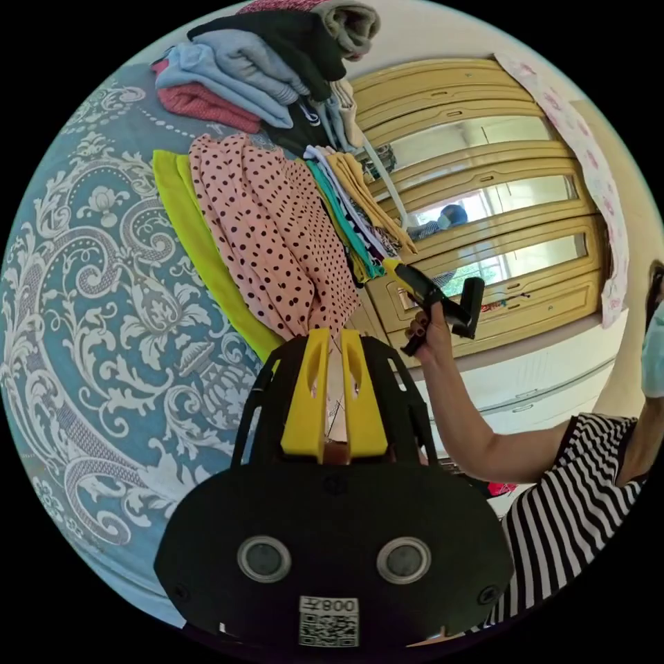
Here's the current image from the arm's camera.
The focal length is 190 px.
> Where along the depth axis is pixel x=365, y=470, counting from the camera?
Estimated at 5.0 cm.
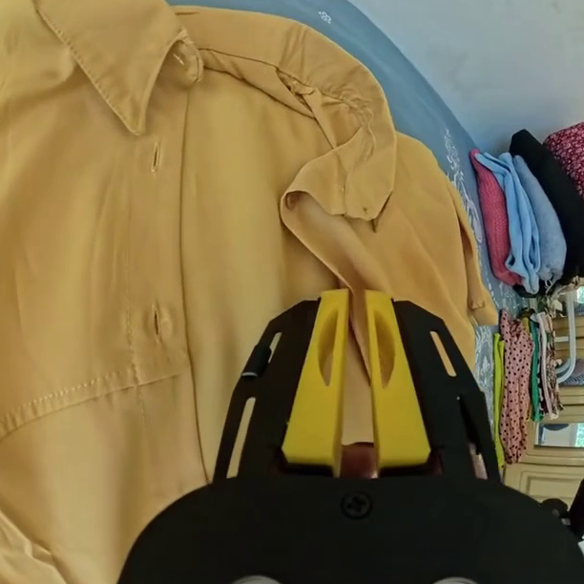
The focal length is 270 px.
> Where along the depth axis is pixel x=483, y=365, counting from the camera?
Estimated at 42.5 cm.
